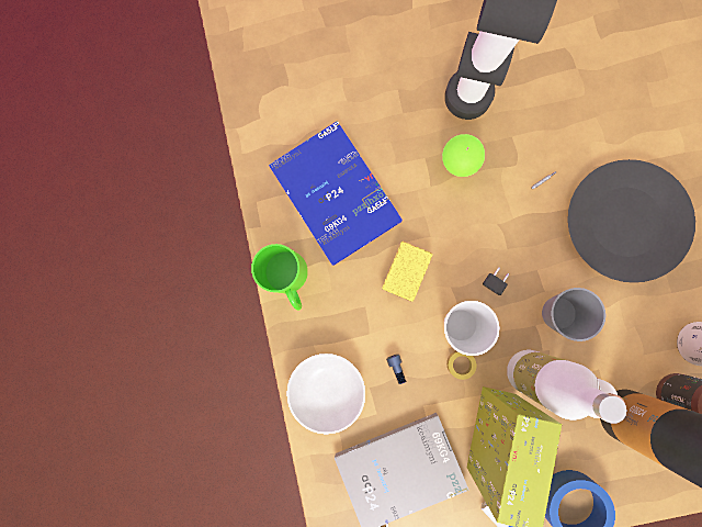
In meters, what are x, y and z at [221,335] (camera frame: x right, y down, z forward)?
(-0.447, 0.247, 1.678)

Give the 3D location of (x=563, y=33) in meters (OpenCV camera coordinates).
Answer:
(0.388, -0.420, 0.893)

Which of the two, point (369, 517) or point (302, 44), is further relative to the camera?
point (302, 44)

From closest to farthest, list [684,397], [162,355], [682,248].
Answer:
[684,397] < [682,248] < [162,355]

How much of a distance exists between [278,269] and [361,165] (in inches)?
9.44

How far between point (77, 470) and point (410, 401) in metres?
1.399

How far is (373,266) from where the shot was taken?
87.6 cm

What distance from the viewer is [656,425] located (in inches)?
26.64

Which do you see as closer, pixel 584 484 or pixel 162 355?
pixel 584 484

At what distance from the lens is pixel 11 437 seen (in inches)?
66.41

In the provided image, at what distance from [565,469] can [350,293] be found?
0.473m

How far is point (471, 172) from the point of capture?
2.751ft

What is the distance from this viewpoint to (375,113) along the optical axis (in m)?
0.899

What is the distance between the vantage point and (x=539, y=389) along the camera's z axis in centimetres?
68.2

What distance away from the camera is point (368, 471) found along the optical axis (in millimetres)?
823

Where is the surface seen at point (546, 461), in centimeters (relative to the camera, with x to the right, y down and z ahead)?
(25.3, 25.6, 63.1)

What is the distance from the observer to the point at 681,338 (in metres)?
0.823

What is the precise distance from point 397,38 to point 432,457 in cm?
75.0

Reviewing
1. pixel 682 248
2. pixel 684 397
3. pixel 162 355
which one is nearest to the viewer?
pixel 684 397

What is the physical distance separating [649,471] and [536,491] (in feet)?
1.098

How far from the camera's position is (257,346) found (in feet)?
5.474

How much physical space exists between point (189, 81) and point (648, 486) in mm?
1764
